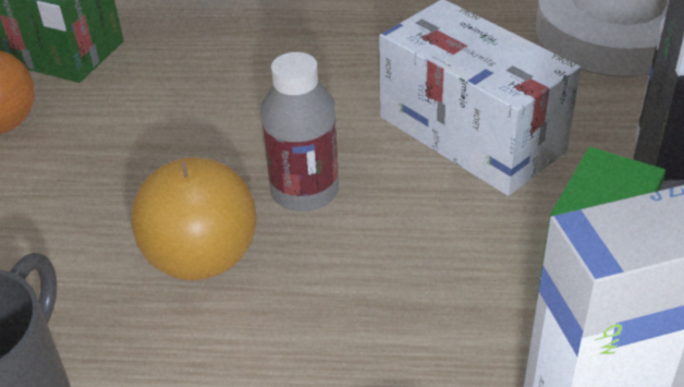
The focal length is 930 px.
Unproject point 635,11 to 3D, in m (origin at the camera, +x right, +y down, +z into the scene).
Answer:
(0.237, -0.147, 0.755)

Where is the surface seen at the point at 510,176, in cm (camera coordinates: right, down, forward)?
(11.8, -1.2, 65.8)

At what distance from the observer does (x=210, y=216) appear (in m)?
0.576

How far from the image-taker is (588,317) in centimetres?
36.4

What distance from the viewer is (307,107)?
0.614 m

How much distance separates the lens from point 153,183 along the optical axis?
0.590 metres

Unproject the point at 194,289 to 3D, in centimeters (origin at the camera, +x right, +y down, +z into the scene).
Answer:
(-9.7, 6.3, 61.8)

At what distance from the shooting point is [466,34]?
684 mm

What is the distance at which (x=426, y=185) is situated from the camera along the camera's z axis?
2.240 feet

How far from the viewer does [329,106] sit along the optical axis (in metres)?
0.626

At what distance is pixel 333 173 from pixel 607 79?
26.1 centimetres

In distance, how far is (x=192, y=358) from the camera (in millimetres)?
577

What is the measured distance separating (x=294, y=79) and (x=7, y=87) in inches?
9.80

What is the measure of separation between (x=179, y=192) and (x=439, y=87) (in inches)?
8.12

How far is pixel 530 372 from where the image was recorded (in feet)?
1.446
